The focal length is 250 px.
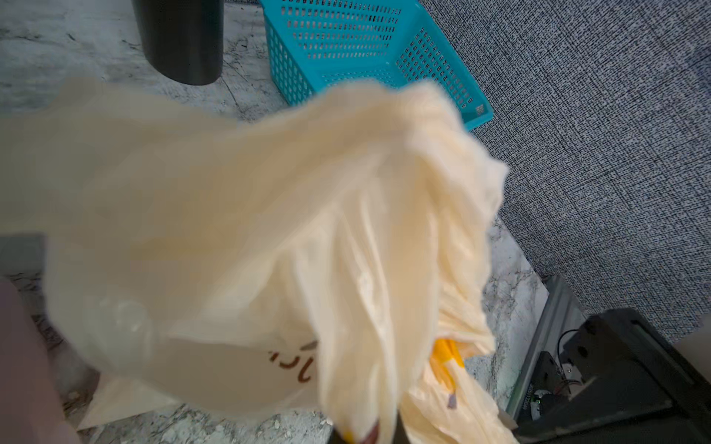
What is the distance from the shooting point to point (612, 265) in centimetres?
49.9

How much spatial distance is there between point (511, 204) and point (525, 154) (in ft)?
0.355

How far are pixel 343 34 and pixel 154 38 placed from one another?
0.255m

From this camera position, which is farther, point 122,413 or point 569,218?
point 569,218

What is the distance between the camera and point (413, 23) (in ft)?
1.540

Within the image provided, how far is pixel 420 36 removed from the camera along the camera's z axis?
1.550 feet

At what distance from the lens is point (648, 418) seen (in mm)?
101

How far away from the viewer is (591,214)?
48.8 cm

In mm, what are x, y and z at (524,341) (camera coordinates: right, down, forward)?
(278, 185, 428)

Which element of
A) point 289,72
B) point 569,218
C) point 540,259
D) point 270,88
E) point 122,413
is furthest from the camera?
point 540,259

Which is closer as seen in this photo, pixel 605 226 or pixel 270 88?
pixel 270 88

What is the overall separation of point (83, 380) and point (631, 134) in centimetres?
72.4

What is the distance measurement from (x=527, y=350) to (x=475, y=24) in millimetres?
577

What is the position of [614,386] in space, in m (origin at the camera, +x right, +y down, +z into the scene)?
(0.113, 0.067, 0.111)

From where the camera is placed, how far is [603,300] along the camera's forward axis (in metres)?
0.533

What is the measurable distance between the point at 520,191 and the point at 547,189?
0.162 ft

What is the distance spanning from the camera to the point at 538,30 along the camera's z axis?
43.3 cm

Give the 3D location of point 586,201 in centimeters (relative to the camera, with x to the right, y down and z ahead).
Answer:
(43.5, -4.6, 48.4)

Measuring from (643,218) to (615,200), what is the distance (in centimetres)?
4.9

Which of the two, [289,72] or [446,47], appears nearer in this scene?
[289,72]

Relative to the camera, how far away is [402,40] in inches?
19.17

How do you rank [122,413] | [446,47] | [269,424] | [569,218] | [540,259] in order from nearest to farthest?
[122,413], [269,424], [446,47], [569,218], [540,259]

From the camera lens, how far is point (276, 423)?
8.69 inches
